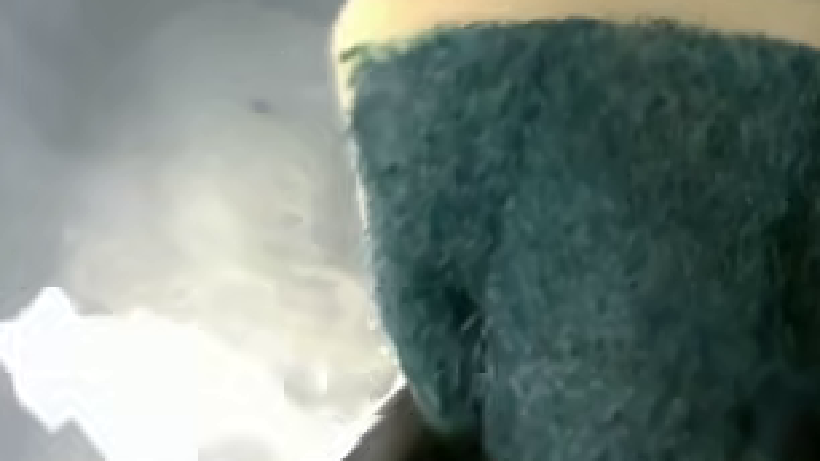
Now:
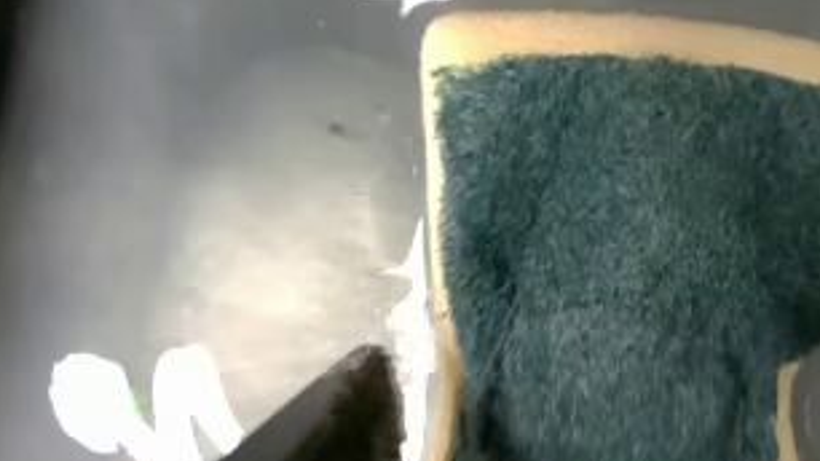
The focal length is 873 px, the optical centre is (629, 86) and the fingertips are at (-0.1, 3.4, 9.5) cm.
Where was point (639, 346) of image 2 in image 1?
[631, 413]
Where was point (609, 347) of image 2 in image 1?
[591, 413]
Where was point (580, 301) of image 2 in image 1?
[551, 350]
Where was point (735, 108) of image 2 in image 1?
[765, 96]
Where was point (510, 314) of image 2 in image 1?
[479, 353]
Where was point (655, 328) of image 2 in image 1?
[652, 389]
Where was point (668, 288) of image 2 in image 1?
[670, 336]
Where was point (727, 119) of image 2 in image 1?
[753, 110]
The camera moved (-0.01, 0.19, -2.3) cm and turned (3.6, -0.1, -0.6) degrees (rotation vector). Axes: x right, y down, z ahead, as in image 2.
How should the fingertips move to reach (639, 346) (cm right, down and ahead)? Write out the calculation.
Match in image 1: (631, 413)
Lens distortion: small
With the camera's turn undone = (631, 413) rotated by (-3.6, 0.1, 0.6) degrees = (629, 477)
Disparity in y = 477 − 346 = 131 px
Pixels from centre = 477 − 86 = 391 px
Depth = (focal length × move down − pixels from centre × move ahead) ÷ disparity = (873 × 0.19 − 391 × (-2.3)) ÷ 131 = (165.87 − (-899.3)) ÷ 131 = 1065.17 ÷ 131 = 8.1 cm
Right of the camera = (x − centre x) × depth ÷ focal length = (639 − 629) × 8.1 ÷ 873 = 0.1 cm
Down from the camera = (y − centre y) × depth ÷ focal length = (346 − 86) × 8.1 ÷ 873 = 2.4 cm
From the fingertips = (right, down, depth) − fingertips = (0.1, 2.4, 8.1) − (-0.1, 3.4, 9.5) = (0.2, -1.0, -1.4) cm
Between the fingers? maybe
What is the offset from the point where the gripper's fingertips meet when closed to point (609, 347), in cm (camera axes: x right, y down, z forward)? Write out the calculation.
Match in image 1: (591, 413)
Lens distortion: small
With the camera's turn undone = (591, 413) rotated by (-3.6, 0.1, 0.6) degrees = (588, 477)
Disparity in y = 477 − 347 = 130 px
Pixels from centre = 477 − 86 = 391 px
Depth = (focal length × move down − pixels from centre × move ahead) ÷ disparity = (873 × 0.19 − 391 × (-2.3)) ÷ 130 = (165.87 − (-899.3)) ÷ 130 = 1065.17 ÷ 130 = 8.2 cm
Right of the camera = (x − centre x) × depth ÷ focal length = (609 − 629) × 8.2 ÷ 873 = -0.2 cm
Down from the camera = (y − centre y) × depth ÷ focal length = (347 − 86) × 8.2 ÷ 873 = 2.5 cm
From the fingertips = (right, down, depth) − fingertips = (-0.2, 2.5, 8.2) − (-0.1, 3.4, 9.5) = (-0.1, -0.9, -1.3) cm
Between the fingers? maybe
